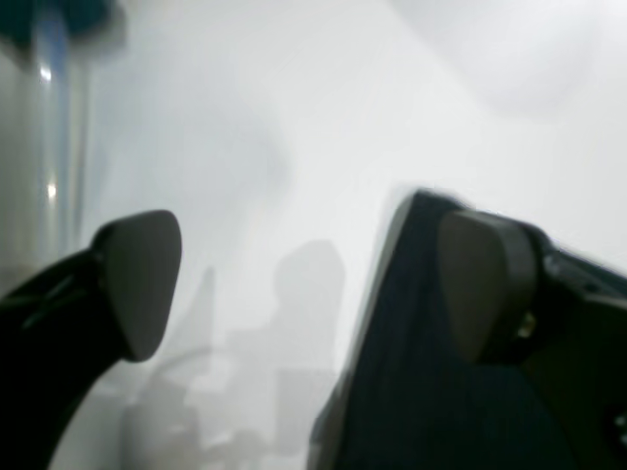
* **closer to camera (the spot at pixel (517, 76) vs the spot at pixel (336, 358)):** The spot at pixel (336, 358).
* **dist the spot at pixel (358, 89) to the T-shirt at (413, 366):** 15.6 centimetres.
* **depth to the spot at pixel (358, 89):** 20.1 centimetres.
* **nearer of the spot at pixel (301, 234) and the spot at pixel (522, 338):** The spot at pixel (522, 338).
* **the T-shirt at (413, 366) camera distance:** 19.1 centimetres.
